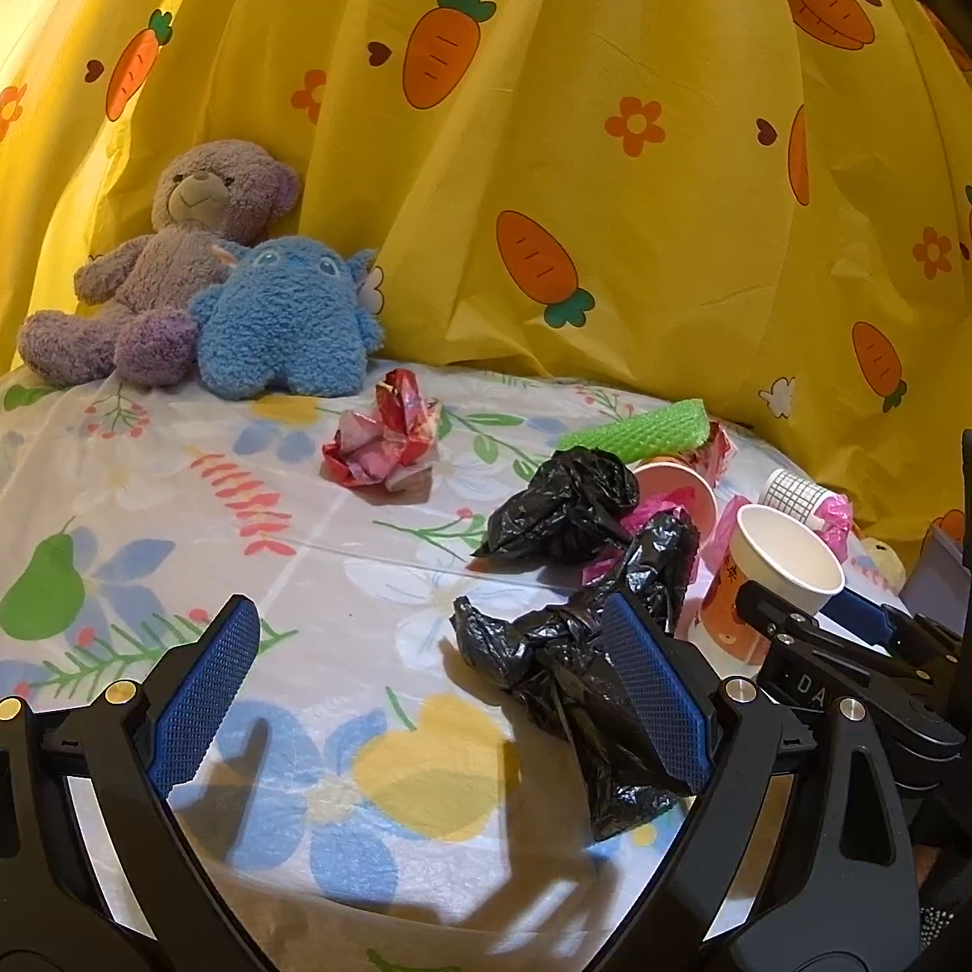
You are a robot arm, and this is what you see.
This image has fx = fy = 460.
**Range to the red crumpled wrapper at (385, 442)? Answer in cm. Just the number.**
28

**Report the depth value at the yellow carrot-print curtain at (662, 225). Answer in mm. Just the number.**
408

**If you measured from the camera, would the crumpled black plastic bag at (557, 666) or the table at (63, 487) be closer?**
crumpled black plastic bag

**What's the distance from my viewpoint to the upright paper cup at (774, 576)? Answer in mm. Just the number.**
152

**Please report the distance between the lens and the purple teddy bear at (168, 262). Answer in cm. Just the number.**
43

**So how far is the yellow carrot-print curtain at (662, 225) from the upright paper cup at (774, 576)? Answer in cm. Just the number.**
43

